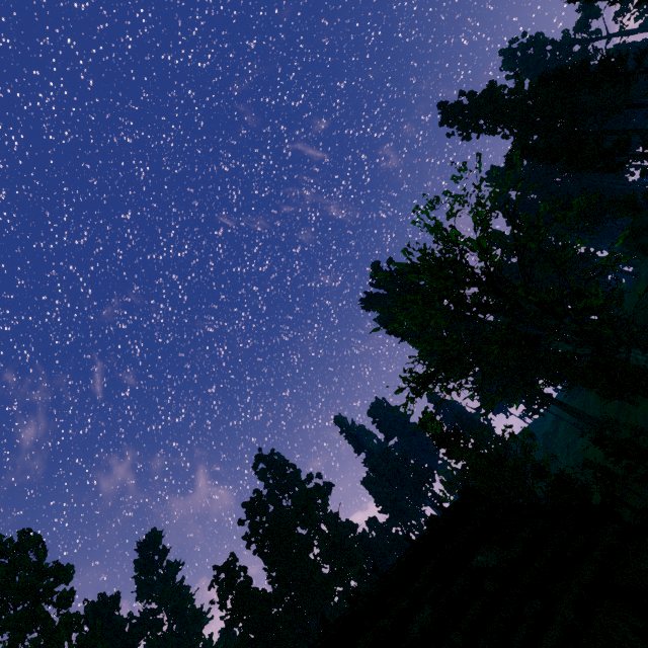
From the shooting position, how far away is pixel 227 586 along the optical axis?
2256 inches

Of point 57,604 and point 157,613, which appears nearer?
point 57,604

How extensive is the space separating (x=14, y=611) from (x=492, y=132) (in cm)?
10645

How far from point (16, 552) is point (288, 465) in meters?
48.2

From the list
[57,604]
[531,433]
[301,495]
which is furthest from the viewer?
[301,495]

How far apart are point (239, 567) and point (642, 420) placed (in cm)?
7062

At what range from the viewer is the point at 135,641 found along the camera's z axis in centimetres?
7419

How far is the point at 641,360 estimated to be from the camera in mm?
11516

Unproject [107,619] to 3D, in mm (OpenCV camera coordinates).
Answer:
(-52750, 72021, 79062)

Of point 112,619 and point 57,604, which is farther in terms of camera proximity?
point 112,619

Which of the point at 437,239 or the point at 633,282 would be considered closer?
the point at 437,239

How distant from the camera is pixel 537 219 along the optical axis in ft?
36.8

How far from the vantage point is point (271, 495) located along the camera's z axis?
7262 cm

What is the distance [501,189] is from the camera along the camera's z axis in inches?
558

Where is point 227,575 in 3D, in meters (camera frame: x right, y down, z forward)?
(-17.60, 45.79, 58.97)

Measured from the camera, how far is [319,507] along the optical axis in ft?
215

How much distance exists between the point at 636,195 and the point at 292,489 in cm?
8538

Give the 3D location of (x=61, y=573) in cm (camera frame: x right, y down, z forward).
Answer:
(-3892, 3697, 4800)

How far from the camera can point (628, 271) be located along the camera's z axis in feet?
227

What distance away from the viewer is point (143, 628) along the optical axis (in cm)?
7375

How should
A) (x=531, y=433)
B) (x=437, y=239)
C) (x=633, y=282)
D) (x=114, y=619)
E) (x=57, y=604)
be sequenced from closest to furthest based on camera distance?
1. (x=437, y=239)
2. (x=531, y=433)
3. (x=57, y=604)
4. (x=633, y=282)
5. (x=114, y=619)

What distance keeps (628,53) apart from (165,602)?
130m

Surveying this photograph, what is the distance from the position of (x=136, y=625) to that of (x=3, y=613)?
1532 inches
